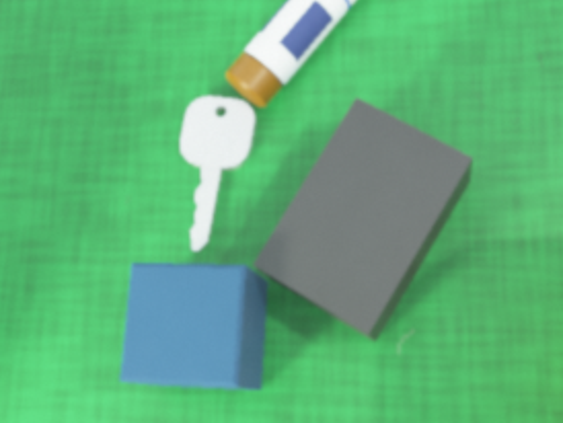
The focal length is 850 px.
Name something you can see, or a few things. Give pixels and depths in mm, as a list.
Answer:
- block (366,218): 224 mm
- key (214,152): 259 mm
- cube (194,325): 219 mm

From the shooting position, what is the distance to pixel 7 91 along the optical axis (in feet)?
0.922

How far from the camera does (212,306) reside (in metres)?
0.220

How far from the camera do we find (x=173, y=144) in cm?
26.6

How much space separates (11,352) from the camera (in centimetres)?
26.0
